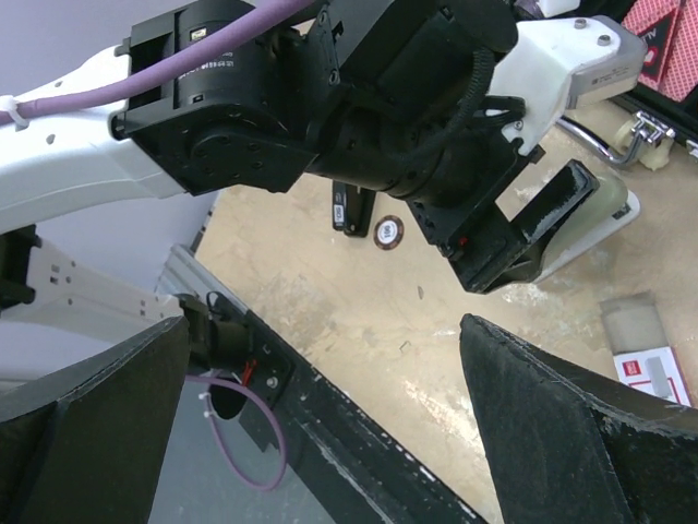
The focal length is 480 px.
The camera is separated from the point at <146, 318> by 469mm.
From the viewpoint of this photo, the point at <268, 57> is 208mm away.
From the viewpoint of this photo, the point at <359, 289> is 546mm away.
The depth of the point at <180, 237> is 837mm.
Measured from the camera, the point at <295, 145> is 212mm away.
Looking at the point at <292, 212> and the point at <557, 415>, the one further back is the point at <292, 212>.
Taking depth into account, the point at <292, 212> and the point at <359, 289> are 172mm apart.
